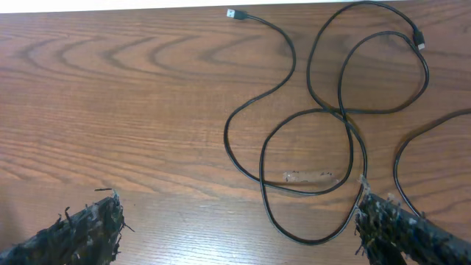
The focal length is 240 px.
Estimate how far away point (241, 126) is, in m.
0.40
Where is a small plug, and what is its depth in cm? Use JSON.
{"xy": [419, 40], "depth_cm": 37.3}
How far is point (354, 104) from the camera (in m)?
0.38
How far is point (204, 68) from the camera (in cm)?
42.9
